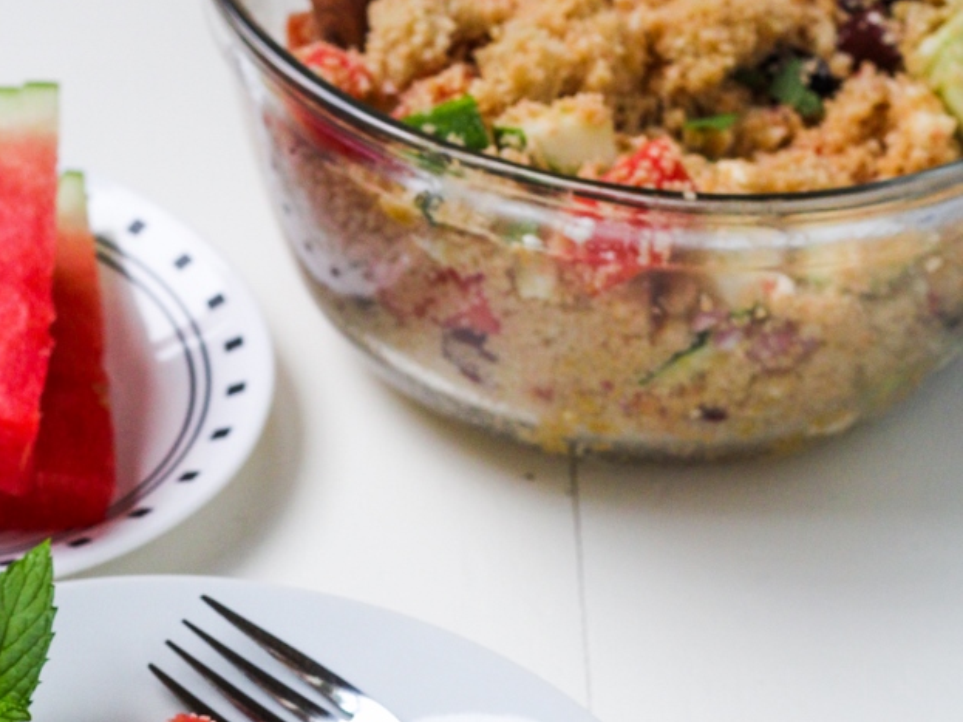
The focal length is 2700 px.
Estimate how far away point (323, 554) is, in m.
0.677
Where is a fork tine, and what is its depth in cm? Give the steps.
Location: (292, 659)
Edges: (203, 595), (351, 705)
Size in pixels = √((351 - 203)² + (705 - 595)²) = 184 px
Actual size ≈ 4.0 cm
Depth = focal length · actual size / size in pixels = 2700 · 4.0 / 184 = 58.7 cm
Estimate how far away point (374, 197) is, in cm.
64.5
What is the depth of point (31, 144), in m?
0.710
